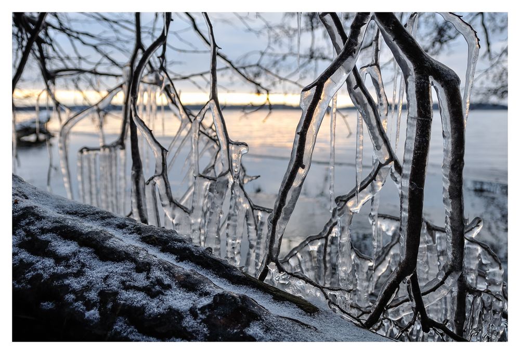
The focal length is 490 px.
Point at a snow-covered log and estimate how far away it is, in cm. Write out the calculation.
Position in the image: (140, 285)
Opposite edges: (12, 253), (384, 339)
Apparent span = √((384 - 12)² + (339 - 253)²) = 382 px
Actual span ≈ 110.0 cm
Distance from the camera = focal length · actual span / apparent span = 490 · 110.0 / 382 = 141.1 cm
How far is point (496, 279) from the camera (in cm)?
206.6
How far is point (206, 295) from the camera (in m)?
1.382
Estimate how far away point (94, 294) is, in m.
1.378
